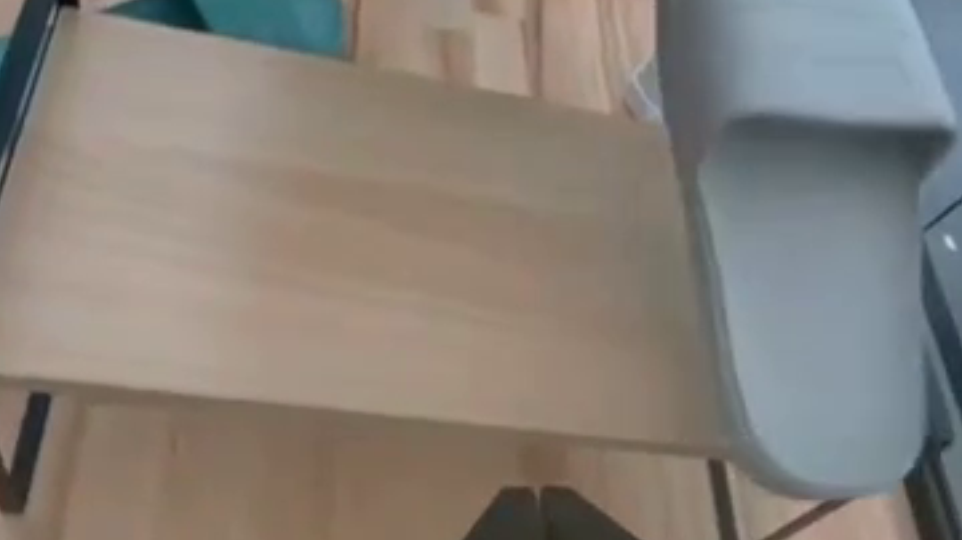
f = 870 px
**Which half of the photo should I crop off to keep the light grey rubber slide, right or left?**
left

**Pulling the light grey rubber slide toward the side edge of the photo it's closest to: right or left?**
right

